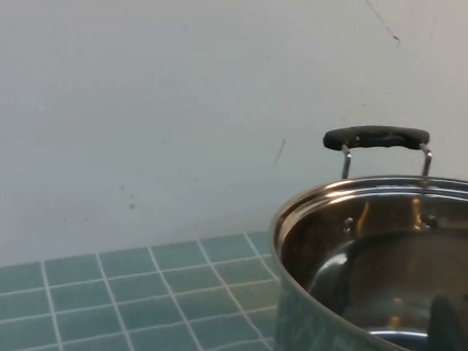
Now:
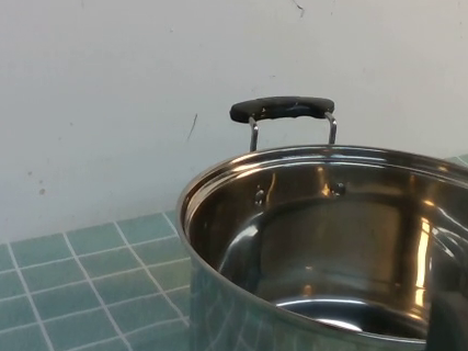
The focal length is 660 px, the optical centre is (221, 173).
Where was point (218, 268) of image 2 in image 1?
[308, 291]
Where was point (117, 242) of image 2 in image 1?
[200, 260]
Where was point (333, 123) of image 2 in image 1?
[428, 155]
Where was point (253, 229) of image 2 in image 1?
[343, 257]
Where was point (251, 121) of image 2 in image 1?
[344, 148]
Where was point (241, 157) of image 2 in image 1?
[334, 183]
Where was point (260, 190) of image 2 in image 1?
[349, 217]
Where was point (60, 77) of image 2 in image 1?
[158, 97]
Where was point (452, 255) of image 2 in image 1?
out of view
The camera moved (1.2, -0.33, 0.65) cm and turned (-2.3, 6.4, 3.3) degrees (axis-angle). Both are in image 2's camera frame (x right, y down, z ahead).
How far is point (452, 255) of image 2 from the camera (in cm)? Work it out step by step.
Same point in image 1: out of view, so can't triangulate
Depth by eye: about 46.1 cm
